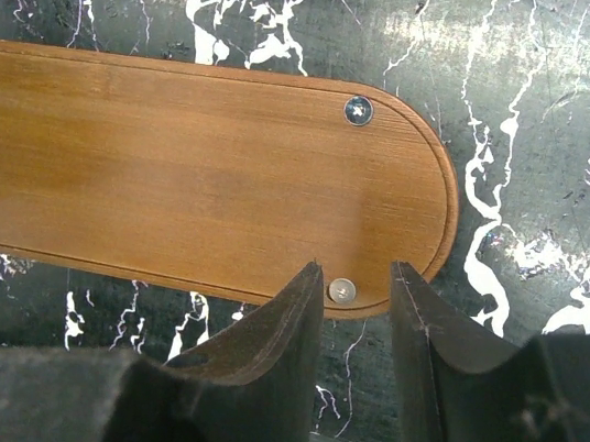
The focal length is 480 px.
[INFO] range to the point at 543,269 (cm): 20.3
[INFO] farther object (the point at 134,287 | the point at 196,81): point at 134,287
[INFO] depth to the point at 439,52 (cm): 19.7
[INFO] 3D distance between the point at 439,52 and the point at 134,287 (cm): 19.6
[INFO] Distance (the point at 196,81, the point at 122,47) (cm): 6.0
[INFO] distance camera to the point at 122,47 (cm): 24.0
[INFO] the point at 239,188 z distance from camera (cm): 21.0
